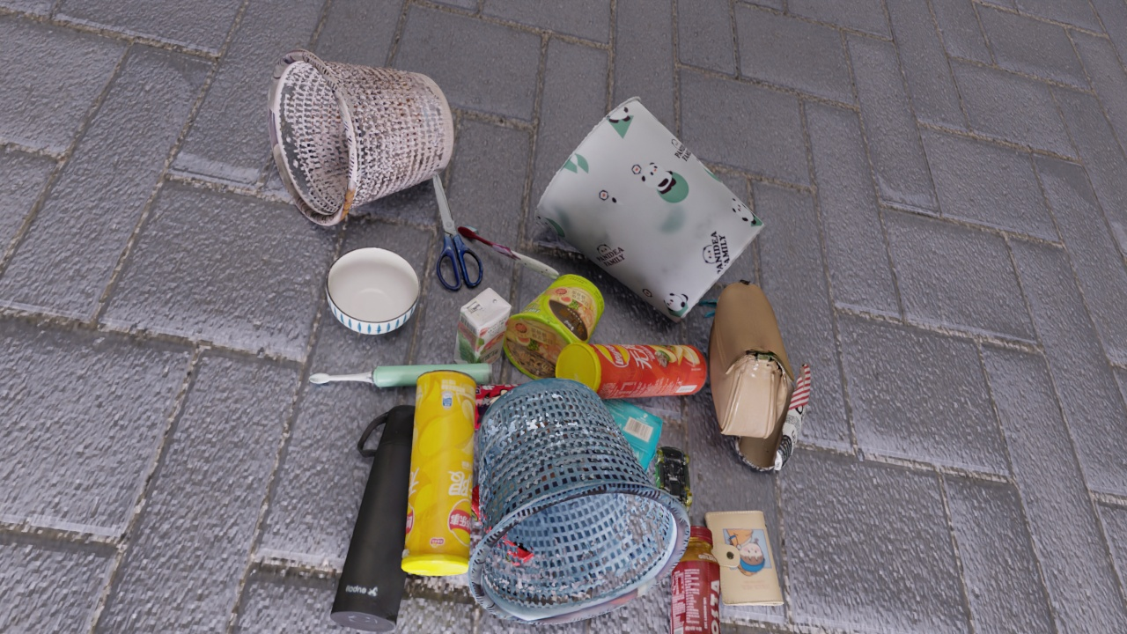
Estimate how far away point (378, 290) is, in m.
1.01
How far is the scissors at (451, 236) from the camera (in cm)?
113.1
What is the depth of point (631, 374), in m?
0.99
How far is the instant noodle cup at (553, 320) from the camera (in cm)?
106.9
